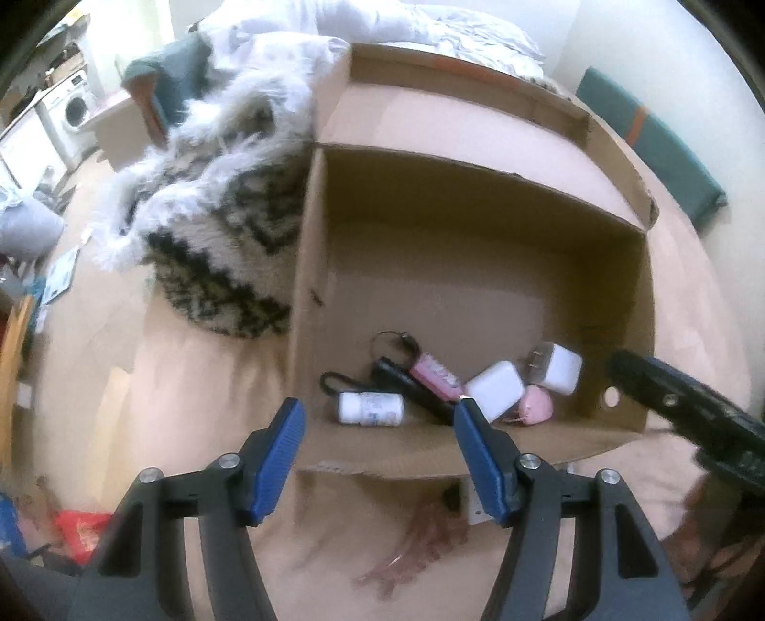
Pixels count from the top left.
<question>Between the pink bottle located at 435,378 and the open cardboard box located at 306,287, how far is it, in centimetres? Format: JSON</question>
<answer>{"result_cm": 12}</answer>
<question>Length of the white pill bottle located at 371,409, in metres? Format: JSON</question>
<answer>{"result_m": 0.05}</answer>
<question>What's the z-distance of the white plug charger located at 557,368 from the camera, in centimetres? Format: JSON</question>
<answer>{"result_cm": 23}</answer>
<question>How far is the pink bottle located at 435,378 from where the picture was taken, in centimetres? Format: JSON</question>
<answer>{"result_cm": 22}</answer>
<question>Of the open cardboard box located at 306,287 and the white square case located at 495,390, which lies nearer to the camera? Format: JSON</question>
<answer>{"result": "open cardboard box"}</answer>
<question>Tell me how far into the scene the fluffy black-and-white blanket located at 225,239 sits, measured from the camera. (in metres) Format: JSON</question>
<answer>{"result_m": 0.20}</answer>
